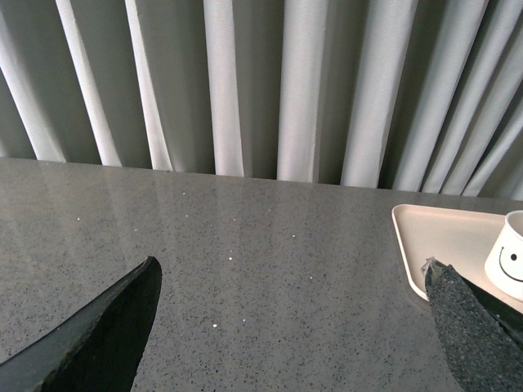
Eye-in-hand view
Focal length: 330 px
Along the tool's pointing axis, how far past the tip is the mug?

23.4 cm

To grab the mug, do I steer left or right?

right

